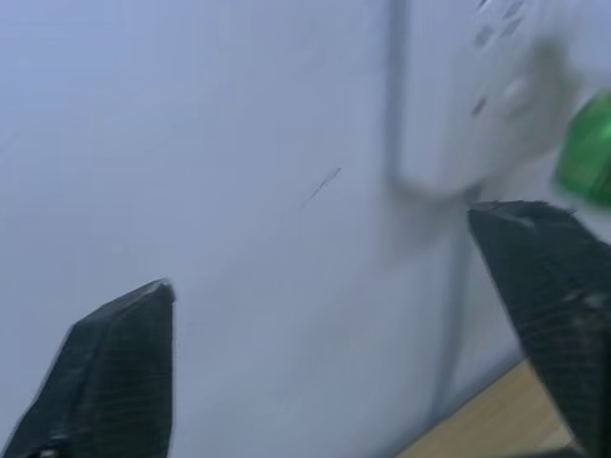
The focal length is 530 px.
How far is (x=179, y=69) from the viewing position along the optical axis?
157 mm

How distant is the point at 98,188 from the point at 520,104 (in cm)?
16.1

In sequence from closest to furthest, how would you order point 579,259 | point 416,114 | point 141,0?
point 579,259, point 141,0, point 416,114

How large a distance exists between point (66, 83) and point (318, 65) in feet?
0.28

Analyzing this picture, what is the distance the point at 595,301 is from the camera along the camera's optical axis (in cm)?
6.9

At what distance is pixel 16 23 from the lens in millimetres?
128

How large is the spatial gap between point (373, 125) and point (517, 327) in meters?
0.13

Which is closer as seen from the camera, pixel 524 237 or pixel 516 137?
pixel 524 237

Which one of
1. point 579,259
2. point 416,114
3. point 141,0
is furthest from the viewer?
point 416,114

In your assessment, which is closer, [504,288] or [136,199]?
[504,288]

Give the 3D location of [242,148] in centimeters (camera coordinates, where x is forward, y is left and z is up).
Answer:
(18.3, 2.2, 2.8)

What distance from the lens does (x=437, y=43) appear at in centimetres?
18.3

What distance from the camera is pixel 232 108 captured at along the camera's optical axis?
17.3cm

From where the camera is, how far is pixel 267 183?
0.643 feet

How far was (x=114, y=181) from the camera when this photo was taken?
161 mm

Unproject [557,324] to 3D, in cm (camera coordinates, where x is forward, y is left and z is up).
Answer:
(7.5, -3.5, -1.3)

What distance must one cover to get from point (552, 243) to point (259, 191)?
0.423 ft

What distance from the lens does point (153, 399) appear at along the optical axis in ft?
0.28

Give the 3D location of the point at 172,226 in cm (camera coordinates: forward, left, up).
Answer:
(18.1, 4.6, 0.1)

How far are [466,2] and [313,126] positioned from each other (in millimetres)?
65

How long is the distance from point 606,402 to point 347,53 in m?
0.15

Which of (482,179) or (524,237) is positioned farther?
(482,179)

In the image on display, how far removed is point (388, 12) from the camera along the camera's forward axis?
190 mm
